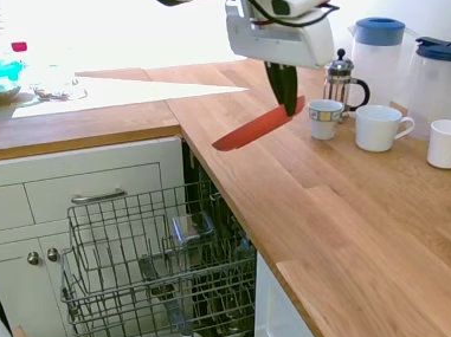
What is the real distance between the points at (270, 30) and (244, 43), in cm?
7.0
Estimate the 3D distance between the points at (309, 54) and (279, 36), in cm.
6.1
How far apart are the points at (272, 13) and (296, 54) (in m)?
0.068
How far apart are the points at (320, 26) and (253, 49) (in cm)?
13.6
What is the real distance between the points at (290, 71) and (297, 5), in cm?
13.0
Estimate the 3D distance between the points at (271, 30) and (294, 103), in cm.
13.1
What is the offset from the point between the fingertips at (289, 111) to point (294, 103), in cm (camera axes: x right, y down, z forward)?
0.6, -1.0, -1.6
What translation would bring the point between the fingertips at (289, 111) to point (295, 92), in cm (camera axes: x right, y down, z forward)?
0.7, -2.5, -2.7
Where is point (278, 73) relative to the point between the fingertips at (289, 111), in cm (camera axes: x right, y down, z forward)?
-2.3, -4.9, -5.2
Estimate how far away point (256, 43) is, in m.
0.722
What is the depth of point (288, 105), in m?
0.762
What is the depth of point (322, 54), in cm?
64.5
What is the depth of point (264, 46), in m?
0.711
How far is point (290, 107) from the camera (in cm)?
76.8
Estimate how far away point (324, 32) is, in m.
0.637
